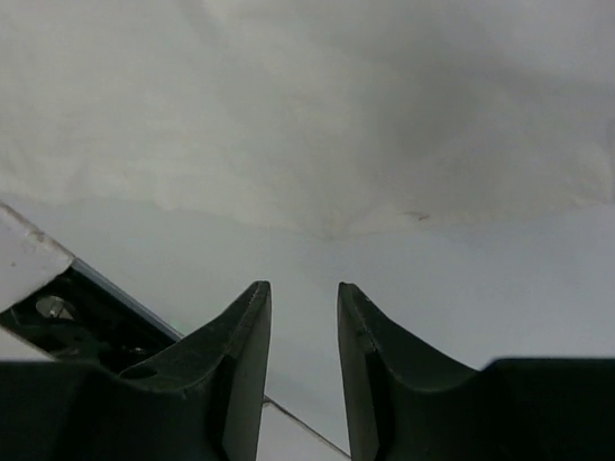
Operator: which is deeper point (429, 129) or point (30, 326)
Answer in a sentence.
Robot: Between point (429, 129) and point (30, 326), the object deeper in the scene is point (30, 326).
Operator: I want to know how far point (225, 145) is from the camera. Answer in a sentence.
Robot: The camera is separated from point (225, 145) by 0.23 metres.
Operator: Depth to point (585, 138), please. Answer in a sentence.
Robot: The scene depth at point (585, 138) is 0.21 metres.
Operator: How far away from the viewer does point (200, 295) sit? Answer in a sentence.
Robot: Point (200, 295) appears at a camera distance of 0.31 metres.
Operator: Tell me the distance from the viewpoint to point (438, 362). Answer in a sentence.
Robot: Measured from the camera, point (438, 362) is 0.08 metres away.
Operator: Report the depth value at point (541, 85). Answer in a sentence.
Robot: The camera sees point (541, 85) at a depth of 0.19 metres.
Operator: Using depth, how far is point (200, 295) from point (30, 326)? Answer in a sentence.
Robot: Measured point to point, point (200, 295) and point (30, 326) are 0.14 metres apart.
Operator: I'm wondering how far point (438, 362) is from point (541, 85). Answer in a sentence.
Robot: From point (541, 85) to point (438, 362) it is 0.17 metres.
